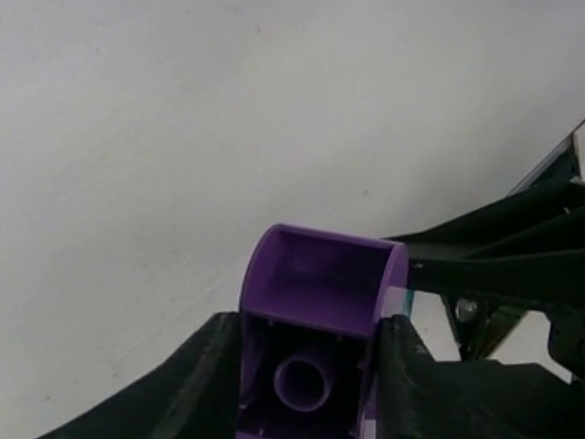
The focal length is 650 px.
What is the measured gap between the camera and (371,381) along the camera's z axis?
0.100 meters

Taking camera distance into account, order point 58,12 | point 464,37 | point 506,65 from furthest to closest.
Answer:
point 506,65 → point 464,37 → point 58,12

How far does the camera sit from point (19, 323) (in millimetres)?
304

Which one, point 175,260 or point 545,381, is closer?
point 545,381

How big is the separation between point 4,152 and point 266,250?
0.184 m

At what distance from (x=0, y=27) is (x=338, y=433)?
0.225m

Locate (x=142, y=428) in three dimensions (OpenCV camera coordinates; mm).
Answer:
(-19, 27, 83)

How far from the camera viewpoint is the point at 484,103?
1.601ft

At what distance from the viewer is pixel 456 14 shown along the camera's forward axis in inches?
17.69

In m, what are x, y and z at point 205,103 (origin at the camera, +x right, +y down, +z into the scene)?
(-0.045, -0.059, 0.343)

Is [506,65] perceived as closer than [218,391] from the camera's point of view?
No

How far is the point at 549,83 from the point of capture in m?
0.538

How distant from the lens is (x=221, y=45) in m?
0.342

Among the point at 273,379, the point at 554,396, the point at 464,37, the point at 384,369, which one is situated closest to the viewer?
the point at 384,369

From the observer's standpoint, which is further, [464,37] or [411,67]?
[464,37]

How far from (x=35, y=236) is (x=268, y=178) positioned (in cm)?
13.2

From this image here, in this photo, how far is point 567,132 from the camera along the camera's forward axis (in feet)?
1.870

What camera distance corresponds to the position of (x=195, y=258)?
0.357m

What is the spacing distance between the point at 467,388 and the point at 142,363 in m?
0.212

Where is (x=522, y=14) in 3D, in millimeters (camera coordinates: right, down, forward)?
(176, -156, 495)

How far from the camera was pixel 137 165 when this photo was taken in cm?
32.6

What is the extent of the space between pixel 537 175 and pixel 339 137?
9.31 inches
